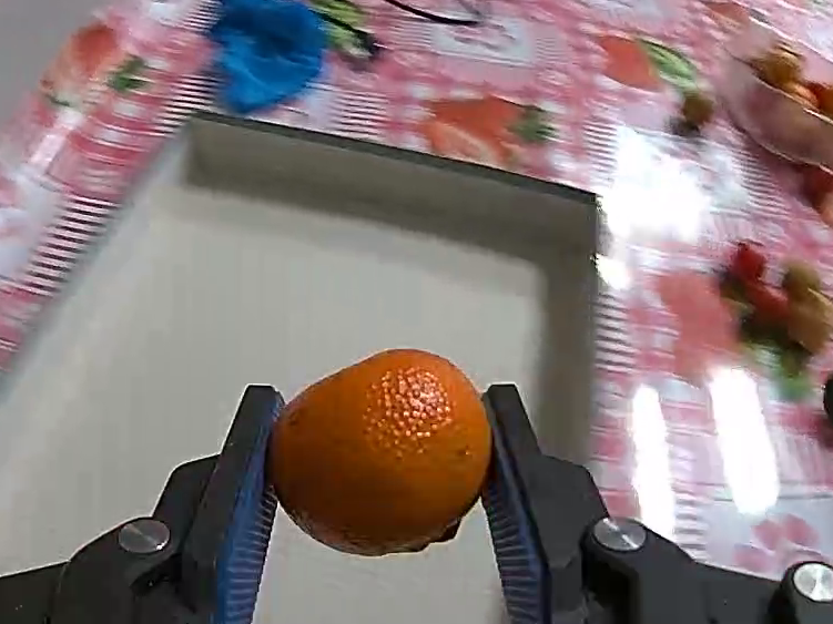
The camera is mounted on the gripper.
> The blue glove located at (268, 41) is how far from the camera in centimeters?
41.8 centimeters.
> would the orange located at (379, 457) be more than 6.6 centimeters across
Nope.
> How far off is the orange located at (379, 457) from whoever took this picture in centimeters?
9.1 centimeters.
